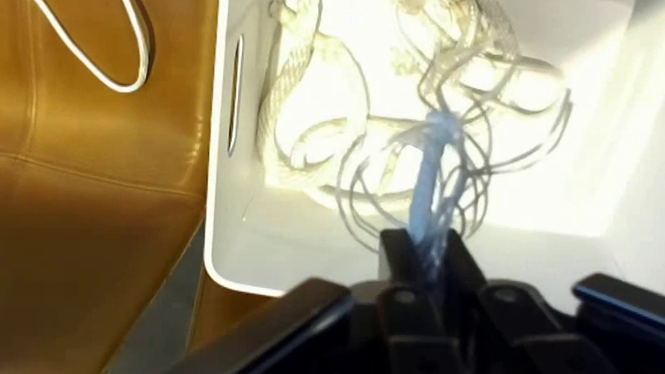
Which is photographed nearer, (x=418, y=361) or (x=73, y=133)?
(x=418, y=361)

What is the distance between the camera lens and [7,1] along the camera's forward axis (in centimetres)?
57.3

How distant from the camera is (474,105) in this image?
538mm

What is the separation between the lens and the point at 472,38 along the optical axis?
524mm

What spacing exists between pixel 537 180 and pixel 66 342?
436 mm

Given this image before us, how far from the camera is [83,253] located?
0.559 m

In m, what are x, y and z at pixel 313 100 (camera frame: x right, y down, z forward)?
(-0.018, -0.079, 0.565)

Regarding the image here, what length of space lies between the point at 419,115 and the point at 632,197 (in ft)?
0.654

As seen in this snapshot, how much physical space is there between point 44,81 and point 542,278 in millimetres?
511

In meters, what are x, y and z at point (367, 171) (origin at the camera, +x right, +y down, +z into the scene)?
(0.033, -0.015, 0.589)

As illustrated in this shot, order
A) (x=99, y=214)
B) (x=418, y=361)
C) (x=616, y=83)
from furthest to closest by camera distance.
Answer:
(x=99, y=214)
(x=616, y=83)
(x=418, y=361)

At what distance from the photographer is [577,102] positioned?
0.543 m

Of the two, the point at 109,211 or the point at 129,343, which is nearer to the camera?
the point at 129,343

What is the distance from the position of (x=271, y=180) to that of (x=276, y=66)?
0.374ft

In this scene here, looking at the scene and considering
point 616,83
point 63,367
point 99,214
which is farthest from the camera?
point 99,214

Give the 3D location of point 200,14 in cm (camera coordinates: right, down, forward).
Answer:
(-12.0, -15.6, 55.8)

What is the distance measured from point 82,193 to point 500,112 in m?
0.413

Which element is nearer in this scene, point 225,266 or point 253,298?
point 225,266

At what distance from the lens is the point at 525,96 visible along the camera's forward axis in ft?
1.789

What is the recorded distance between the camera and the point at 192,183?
61.4 cm

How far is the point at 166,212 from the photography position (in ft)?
1.976

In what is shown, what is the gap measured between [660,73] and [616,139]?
0.064 meters

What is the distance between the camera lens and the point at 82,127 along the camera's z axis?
618mm
